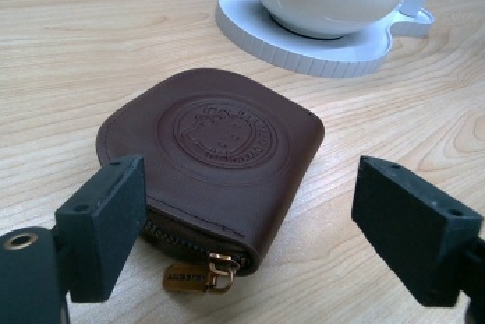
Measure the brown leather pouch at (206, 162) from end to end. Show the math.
Physical span ≈ 8.7 cm
Edges: (114, 113), (289, 206)
Span in the image = √((289 − 114)² + (206 − 113)²) = 198 px
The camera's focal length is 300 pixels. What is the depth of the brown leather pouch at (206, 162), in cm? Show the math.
Distance = focal length × physical span / span in the image = 300 × 8.7 / 198 = 13.2 cm
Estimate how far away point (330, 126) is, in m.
0.205
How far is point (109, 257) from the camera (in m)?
0.069
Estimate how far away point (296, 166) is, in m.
0.137
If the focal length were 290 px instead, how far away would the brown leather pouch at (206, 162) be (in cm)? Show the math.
Distance = focal length × physical span / span in the image = 290 × 8.7 / 198 = 12.7 cm
